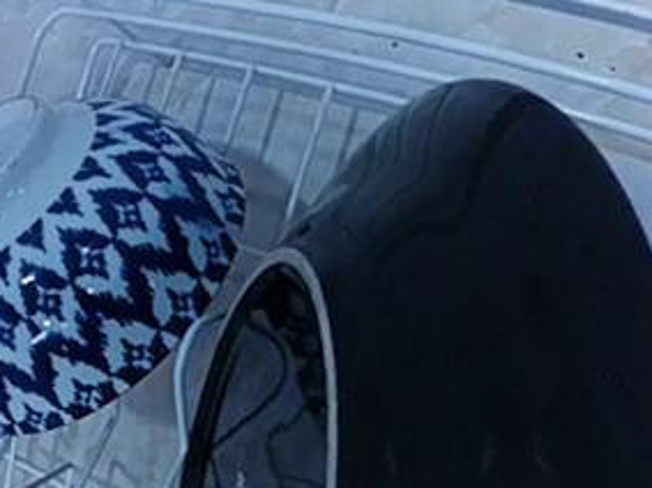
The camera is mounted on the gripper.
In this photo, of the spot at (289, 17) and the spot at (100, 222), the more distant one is the spot at (289, 17).
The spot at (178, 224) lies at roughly 0.215 m from the camera.
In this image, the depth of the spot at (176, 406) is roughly 0.308 m.
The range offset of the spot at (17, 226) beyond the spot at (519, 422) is 0.110 m.
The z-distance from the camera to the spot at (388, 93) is 0.286 m.
